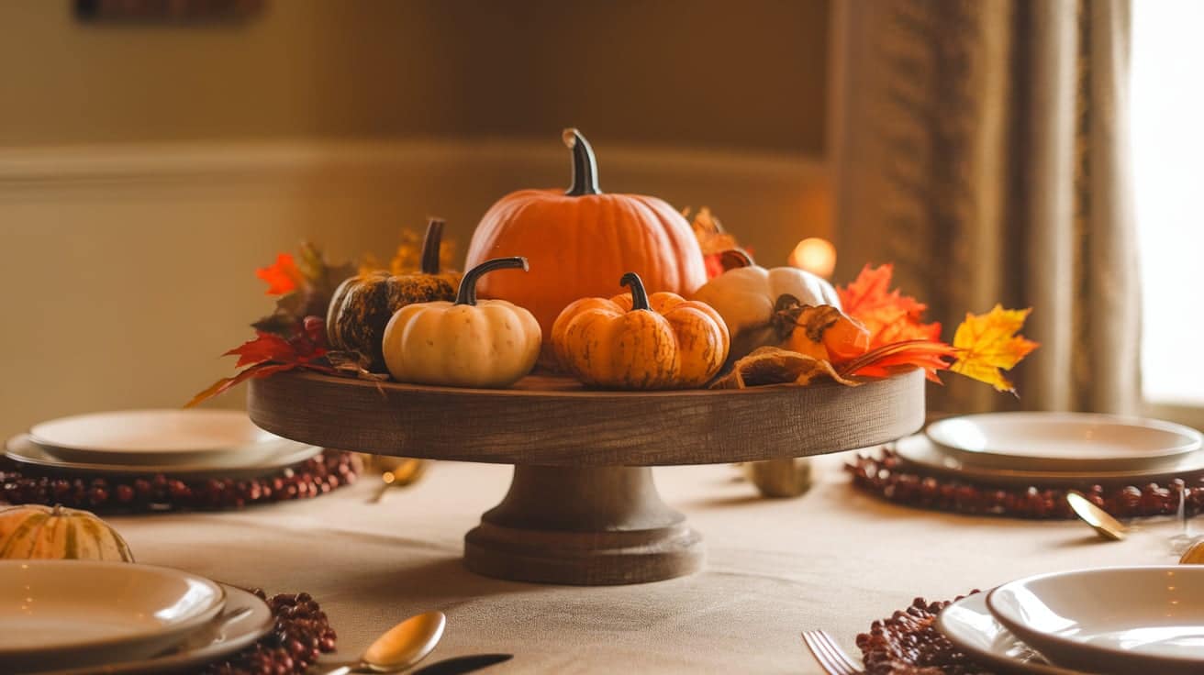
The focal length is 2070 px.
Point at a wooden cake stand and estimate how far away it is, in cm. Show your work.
Position in the image: (585, 458)
Opposite edges: (253, 419), (918, 428)
Span in the image = sqrt((918 - 253)**2 + (428 - 419)**2) = 665 px
Physical span ~ 35.5 cm
Distance from the camera = focal length * physical span / span in the image = 2070 * 35.5 / 665 = 110.5 cm
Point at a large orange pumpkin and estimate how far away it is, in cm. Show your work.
Position in the image: (583, 242)
Opposite edges: (470, 244), (696, 239)
Span in the image = sqrt((696 - 470)**2 + (244 - 239)**2) = 226 px
Physical span ~ 14.0 cm
Distance from the camera = focal length * physical span / span in the image = 2070 * 14.0 / 226 = 128.2 cm
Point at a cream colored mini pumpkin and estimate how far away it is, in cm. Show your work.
Position in the image: (463, 337)
Opposite edges: (384, 354), (539, 323)
Span in the image = sqrt((539 - 384)**2 + (354 - 323)**2) = 158 px
Physical span ~ 8.6 cm
Distance from the camera = focal length * physical span / span in the image = 2070 * 8.6 / 158 = 112.7 cm
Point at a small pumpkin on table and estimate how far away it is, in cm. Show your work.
Position in the image: (641, 339)
Opposite edges: (551, 336), (729, 343)
Span in the image = sqrt((729 - 551)**2 + (343 - 336)**2) = 178 px
Physical span ~ 9.6 cm
Distance from the camera = focal length * physical span / span in the image = 2070 * 9.6 / 178 = 111.6 cm
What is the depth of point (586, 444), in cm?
106.6
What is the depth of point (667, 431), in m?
1.069
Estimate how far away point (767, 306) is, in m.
1.220
